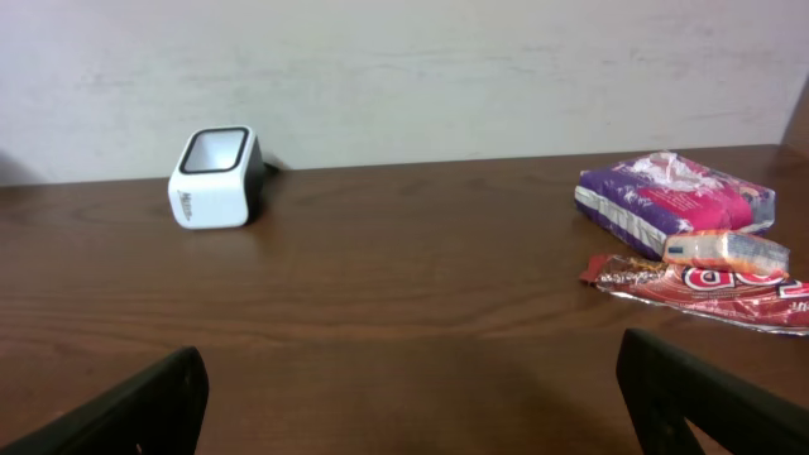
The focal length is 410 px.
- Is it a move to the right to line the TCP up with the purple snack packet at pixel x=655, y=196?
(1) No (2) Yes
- (2)
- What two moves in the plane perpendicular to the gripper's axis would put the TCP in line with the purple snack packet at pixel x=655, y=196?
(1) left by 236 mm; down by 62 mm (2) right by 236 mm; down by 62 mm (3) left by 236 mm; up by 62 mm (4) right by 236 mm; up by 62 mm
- (2)
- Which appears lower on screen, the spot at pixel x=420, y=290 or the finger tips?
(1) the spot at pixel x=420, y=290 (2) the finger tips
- (2)
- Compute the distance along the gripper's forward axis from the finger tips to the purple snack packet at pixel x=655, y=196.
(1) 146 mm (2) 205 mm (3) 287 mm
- (3)
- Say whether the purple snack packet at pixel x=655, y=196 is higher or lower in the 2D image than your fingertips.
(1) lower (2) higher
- (2)
